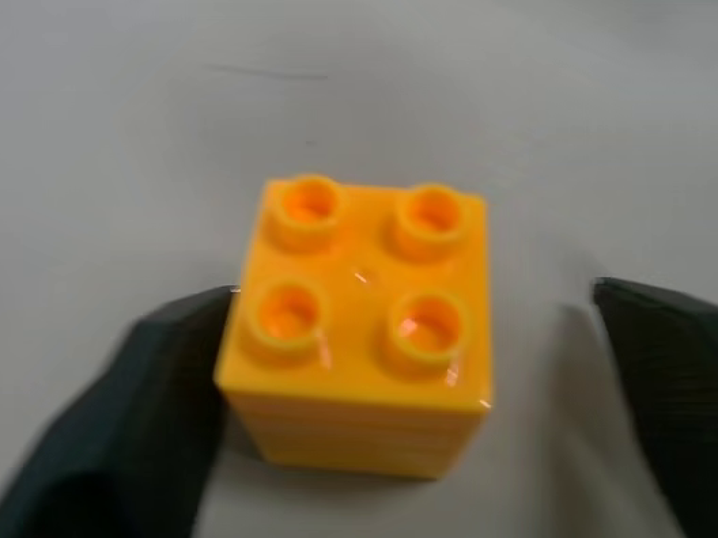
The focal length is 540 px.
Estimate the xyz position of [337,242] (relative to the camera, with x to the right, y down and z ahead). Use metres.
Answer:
(-0.003, -0.004, 0.078)

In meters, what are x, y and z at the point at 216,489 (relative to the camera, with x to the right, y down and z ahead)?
(-0.022, 0.034, 0.082)

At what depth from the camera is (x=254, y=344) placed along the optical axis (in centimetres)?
6.7

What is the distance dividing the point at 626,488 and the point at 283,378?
0.060m

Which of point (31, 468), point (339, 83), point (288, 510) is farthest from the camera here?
point (339, 83)

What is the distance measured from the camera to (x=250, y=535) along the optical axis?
78 millimetres

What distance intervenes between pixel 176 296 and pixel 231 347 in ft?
0.121

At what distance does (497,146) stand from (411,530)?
3.35 inches

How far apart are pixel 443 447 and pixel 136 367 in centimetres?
4.3

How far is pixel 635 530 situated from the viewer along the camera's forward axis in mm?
81

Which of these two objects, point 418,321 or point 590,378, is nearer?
point 418,321

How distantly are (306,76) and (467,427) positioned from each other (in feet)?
0.334

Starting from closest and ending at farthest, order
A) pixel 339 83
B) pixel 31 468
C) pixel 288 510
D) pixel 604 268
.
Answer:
pixel 31 468, pixel 288 510, pixel 604 268, pixel 339 83

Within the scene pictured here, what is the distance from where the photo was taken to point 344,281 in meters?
0.075

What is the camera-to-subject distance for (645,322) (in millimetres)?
81

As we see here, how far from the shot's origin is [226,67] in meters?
0.141

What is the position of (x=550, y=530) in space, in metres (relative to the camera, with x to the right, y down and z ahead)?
(0.030, 0.041, 0.082)

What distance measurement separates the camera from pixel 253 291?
0.072 metres

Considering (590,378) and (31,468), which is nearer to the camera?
(31,468)

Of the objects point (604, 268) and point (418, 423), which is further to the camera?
point (604, 268)

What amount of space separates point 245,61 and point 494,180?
2.89 inches

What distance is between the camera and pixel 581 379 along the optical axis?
9.6 cm

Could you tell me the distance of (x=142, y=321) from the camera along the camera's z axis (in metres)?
0.079
